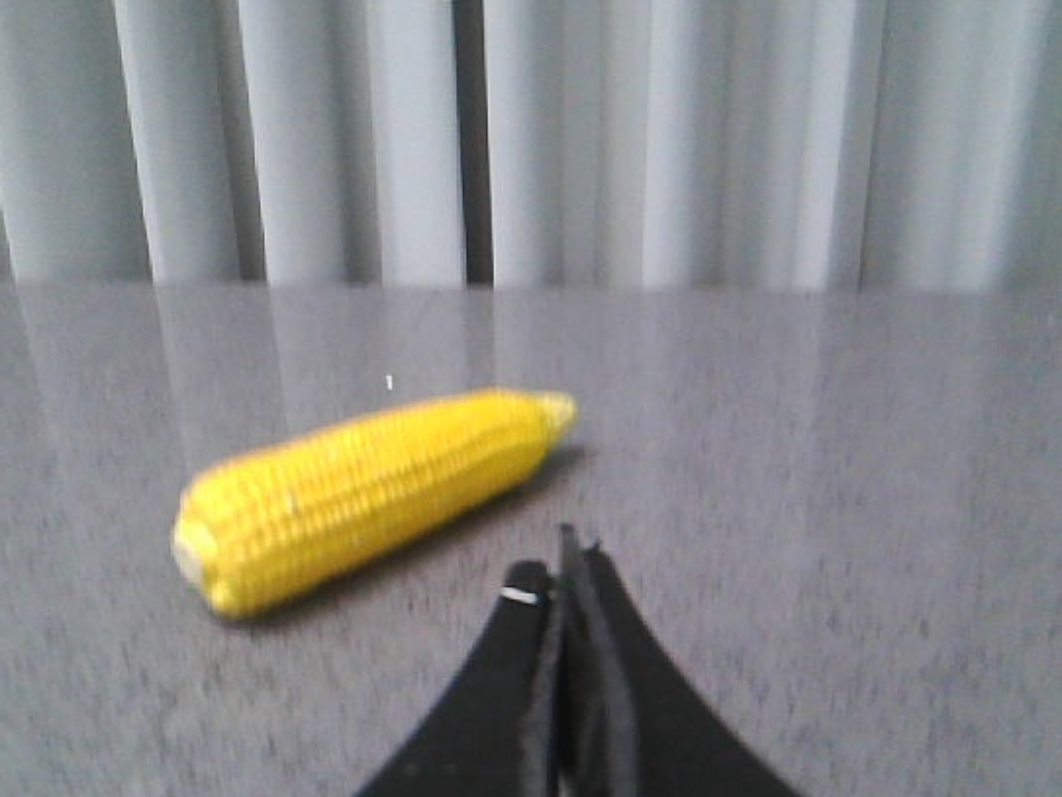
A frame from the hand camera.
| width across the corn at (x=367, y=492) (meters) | 0.051 |
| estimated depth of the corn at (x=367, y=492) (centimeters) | 34.2 |
